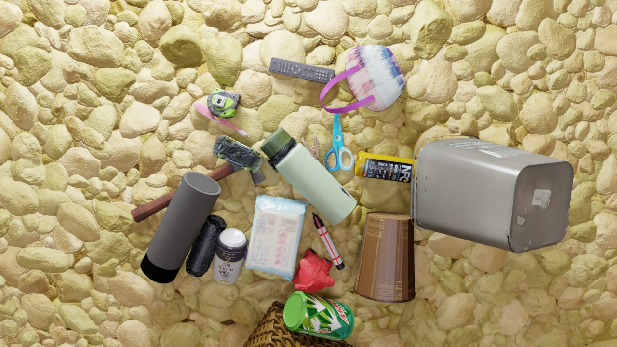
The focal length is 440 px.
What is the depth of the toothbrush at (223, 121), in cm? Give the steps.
Edge pixels: (193, 102), (244, 136)
Actual span across the view: about 13.2 cm
Span in the image = sqrt((244 - 193)^2 + (136 - 102)^2) = 61 px
Distance from the camera = focal length * actual span / span in the image = 440 * 13.2 / 61 = 95.2 cm
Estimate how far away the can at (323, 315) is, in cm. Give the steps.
Edge pixels: (284, 307), (353, 327)
Actual span across the view: about 15.9 cm
Span in the image = sqrt((353 - 284)^2 + (327 - 307)^2) = 72 px
Distance from the camera = focal length * actual span / span in the image = 440 * 15.9 / 72 = 97.2 cm
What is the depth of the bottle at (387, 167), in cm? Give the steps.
Edge pixels: (355, 163), (412, 172)
Actual span across the view: about 12.3 cm
Span in the image = sqrt((412 - 355)^2 + (172 - 163)^2) = 58 px
Distance from the camera = focal length * actual span / span in the image = 440 * 12.3 / 58 = 93.3 cm
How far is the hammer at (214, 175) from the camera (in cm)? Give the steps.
Edge pixels: (132, 217), (235, 164)
Actual span across the view: about 25.3 cm
Span in the image = sqrt((235 - 132)^2 + (217 - 164)^2) = 116 px
Distance from the camera = focal length * actual span / span in the image = 440 * 25.3 / 116 = 96.0 cm
